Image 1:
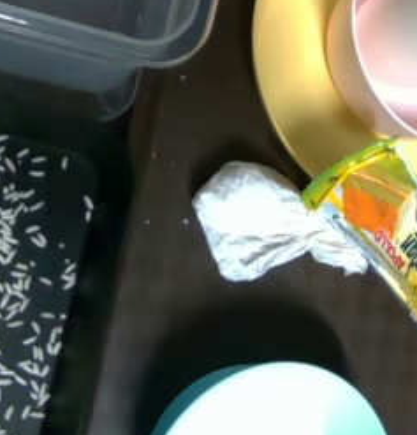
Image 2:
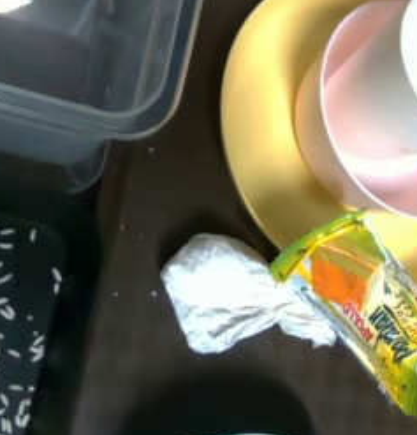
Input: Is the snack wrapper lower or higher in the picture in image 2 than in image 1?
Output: Lower
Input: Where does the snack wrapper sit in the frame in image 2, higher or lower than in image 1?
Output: Lower
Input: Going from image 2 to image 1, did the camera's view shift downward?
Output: Yes
